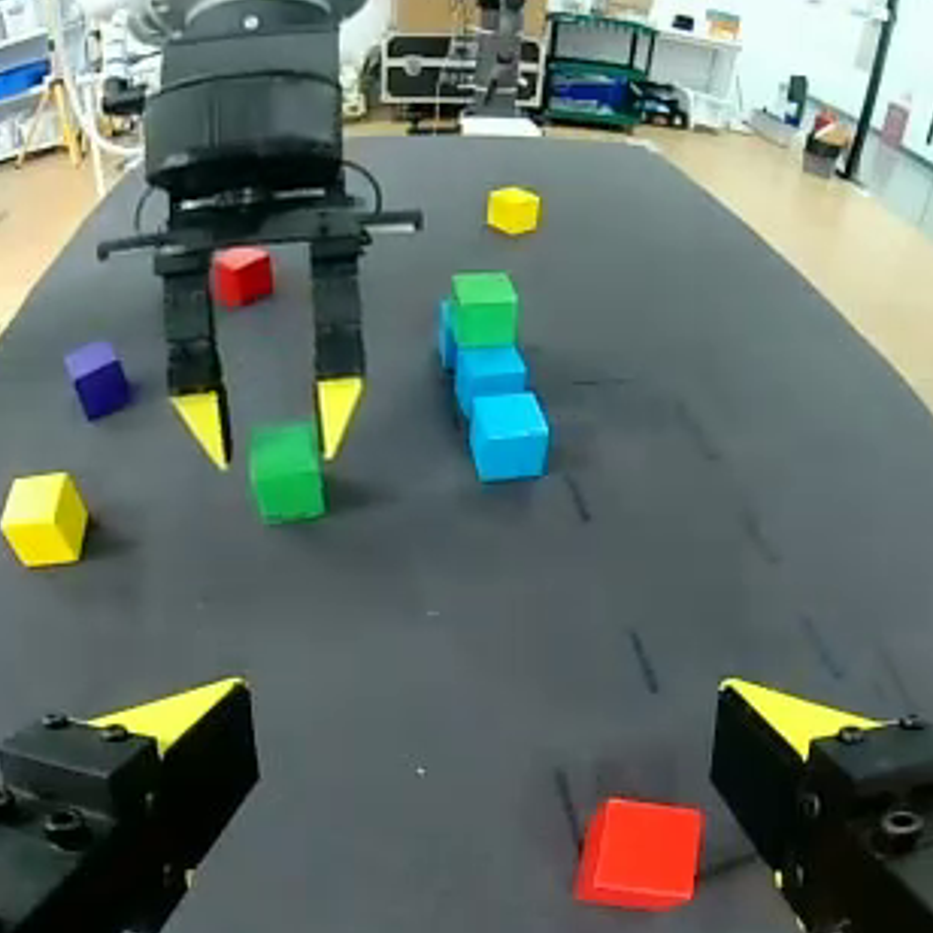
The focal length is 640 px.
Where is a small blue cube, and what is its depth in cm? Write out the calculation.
Position in the image: (510, 428)
Opposite edges: (510, 395), (510, 480)
Size in the image = 480 − 395 = 85 px
True size ≈ 4.0 cm
Distance from the camera = focal length × true size / size in the image = 640 × 4.0 / 85 = 30.1 cm
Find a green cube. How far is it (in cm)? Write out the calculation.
Position in the image: (289, 489)
Opposite edges: (280, 425), (291, 518)
Size in the image = √((291 − 280)² + (518 − 425)²) = 94 px
True size ≈ 4.2 cm
Distance from the camera = focal length × true size / size in the image = 640 × 4.2 / 94 = 28.6 cm
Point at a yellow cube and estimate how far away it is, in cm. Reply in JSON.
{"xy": [46, 516], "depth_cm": 22.1}
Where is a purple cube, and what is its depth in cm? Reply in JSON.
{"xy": [101, 383], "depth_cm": 30.3}
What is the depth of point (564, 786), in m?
0.202
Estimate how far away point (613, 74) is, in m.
3.533
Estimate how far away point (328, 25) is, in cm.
19.6
